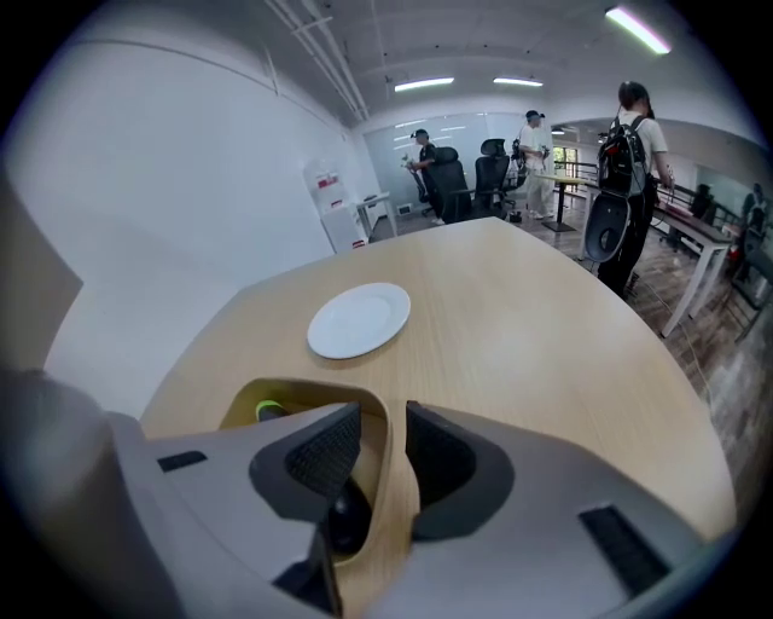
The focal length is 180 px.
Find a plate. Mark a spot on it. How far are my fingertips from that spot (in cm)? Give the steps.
Where the fingertips would meet: pixel (376, 395), depth ≈ 10.7 cm
Plate: pixel (359, 319), depth ≈ 24.5 cm
Forward = object depth - fingertip depth = 24.5 - 10.7 = 13.8 cm
Right of the fingertips ≈ -3.2 cm
Down from the fingertips ≈ -3.9 cm
Distance = sqrt(forward^2 + right^2 + down^2) = sqrt(13.8^2 + (-3.2)^2 + (-3.9)^2) = 14.7 cm
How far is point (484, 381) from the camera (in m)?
0.141
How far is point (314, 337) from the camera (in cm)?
23.8
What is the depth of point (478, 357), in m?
0.160
